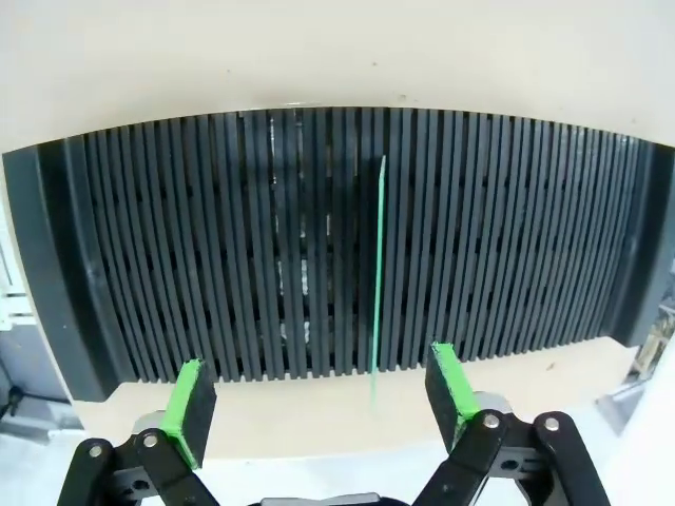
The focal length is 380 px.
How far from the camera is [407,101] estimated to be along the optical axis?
21.9cm

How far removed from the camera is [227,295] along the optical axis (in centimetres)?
23.4

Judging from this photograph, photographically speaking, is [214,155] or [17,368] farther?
[17,368]

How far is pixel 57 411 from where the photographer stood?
136.4 cm

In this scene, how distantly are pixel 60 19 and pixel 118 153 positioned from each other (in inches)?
4.59

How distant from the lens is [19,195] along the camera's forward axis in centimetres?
16.4

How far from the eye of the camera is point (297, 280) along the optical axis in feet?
0.77

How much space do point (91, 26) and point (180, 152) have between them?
0.380ft

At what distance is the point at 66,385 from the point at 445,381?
0.842 ft

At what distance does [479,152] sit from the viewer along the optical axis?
0.702 ft

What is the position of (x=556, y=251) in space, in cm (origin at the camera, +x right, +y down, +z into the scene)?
(15.7, -0.7, 24.6)

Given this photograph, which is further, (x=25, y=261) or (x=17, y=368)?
(x=17, y=368)

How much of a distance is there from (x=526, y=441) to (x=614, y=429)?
70.8cm

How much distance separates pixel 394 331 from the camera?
258 mm

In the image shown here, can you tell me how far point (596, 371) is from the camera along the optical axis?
344mm

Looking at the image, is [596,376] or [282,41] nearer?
[282,41]

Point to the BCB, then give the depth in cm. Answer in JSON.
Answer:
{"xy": [379, 265], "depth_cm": 22.7}

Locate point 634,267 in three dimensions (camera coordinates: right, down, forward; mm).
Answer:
(253, 5, 259)
